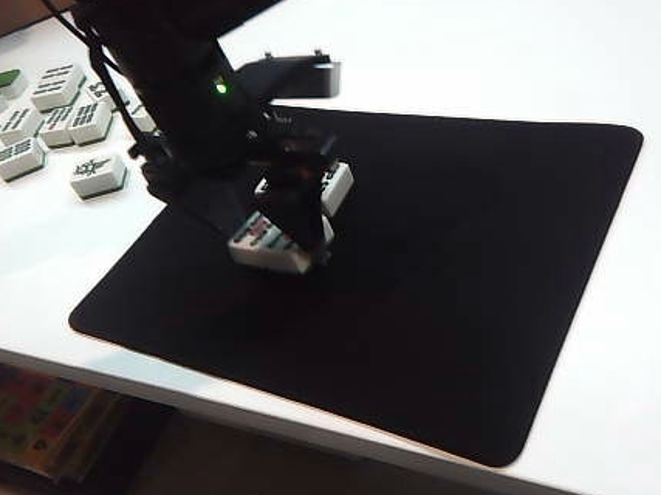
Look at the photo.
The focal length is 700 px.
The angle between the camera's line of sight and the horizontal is 41°.
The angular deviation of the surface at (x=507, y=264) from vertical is 90°.
